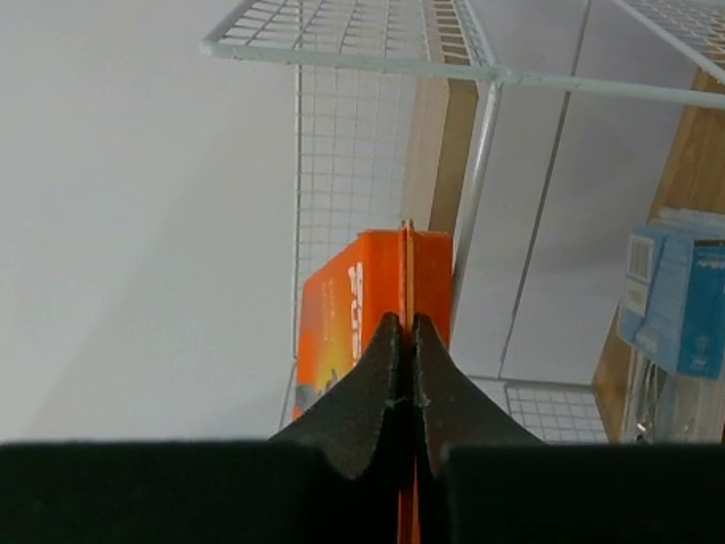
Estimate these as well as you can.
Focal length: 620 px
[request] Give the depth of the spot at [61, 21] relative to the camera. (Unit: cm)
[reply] About 46.0 centimeters
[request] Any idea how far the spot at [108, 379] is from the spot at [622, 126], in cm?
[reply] About 54.8 centimeters
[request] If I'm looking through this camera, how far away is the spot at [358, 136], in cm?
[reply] About 48.9 centimeters
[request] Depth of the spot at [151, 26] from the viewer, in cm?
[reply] About 45.8 centimeters
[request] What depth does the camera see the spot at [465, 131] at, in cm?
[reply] About 17.4 centimeters
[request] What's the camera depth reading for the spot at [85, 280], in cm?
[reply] About 59.0 centimeters
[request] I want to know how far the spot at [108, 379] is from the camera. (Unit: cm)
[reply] About 65.9 centimeters
